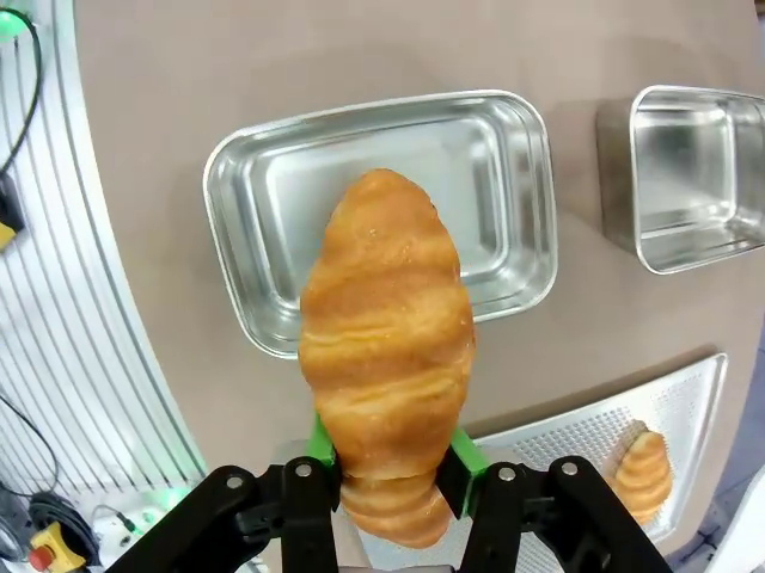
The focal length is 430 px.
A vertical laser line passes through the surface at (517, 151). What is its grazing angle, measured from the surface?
11°
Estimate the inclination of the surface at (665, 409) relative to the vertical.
89°
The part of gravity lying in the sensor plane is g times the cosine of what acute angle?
71°
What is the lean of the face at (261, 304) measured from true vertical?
9°
